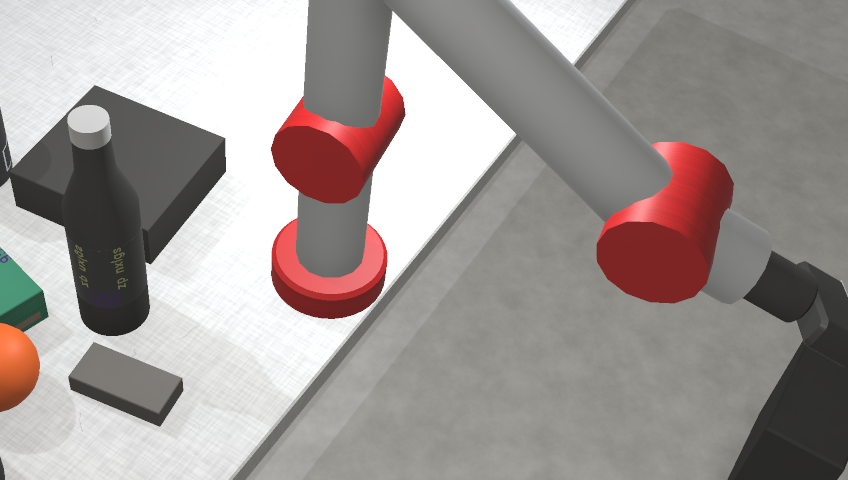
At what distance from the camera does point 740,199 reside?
8.353 ft

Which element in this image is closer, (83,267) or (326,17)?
(326,17)

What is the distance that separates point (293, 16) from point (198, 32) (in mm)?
109

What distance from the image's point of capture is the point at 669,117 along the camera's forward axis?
269.1cm

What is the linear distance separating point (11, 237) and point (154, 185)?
0.459 feet

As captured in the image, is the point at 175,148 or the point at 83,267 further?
the point at 175,148

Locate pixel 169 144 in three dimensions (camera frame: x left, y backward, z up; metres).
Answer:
(0.240, -1.123, 0.090)

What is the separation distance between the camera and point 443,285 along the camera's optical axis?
7.557 feet

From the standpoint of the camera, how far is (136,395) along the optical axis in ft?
3.192

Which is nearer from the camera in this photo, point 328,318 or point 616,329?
point 328,318

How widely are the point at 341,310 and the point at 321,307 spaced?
1.9 centimetres

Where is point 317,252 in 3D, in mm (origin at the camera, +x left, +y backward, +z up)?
(92, -1034, -11)

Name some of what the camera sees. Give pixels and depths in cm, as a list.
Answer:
- box (145, 156): 110.9 cm
- block (126, 384): 97.9 cm

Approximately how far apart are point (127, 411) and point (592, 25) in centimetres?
71.4

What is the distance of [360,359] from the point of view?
2.170m

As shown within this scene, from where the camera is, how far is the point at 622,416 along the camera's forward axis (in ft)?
7.060

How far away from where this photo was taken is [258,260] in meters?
1.105

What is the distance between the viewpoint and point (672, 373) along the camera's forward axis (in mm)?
2227
